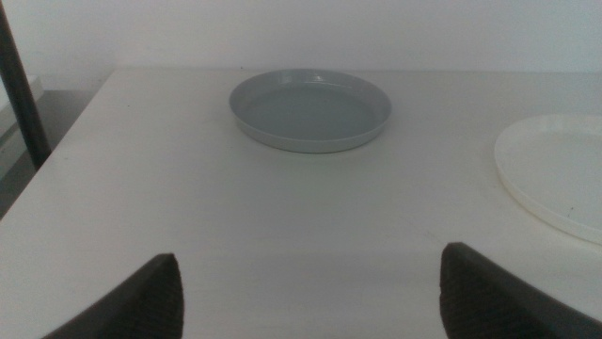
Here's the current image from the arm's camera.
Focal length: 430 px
How far are the tips of the gripper jaws from the dark post located at 23,94?

383 mm

